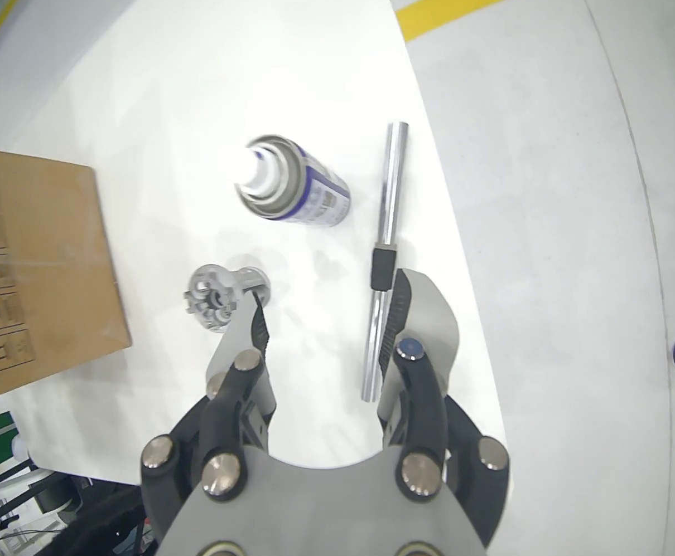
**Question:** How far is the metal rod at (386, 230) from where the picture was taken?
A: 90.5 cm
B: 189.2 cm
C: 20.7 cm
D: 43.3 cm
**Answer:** C

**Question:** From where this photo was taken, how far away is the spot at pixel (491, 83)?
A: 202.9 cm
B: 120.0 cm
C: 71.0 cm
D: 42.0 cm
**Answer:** C

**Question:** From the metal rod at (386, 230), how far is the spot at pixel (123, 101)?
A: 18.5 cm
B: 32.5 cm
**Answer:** B

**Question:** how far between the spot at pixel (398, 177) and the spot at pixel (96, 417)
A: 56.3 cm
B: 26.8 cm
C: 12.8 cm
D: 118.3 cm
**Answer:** A

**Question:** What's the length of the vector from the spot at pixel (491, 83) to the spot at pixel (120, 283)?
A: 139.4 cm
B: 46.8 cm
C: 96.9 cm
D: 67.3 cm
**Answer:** C

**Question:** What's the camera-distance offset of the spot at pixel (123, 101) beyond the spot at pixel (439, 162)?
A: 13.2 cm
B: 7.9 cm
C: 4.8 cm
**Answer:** B

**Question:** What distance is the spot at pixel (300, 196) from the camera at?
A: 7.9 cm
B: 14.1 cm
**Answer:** B

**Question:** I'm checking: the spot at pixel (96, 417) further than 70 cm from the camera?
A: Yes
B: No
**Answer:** B

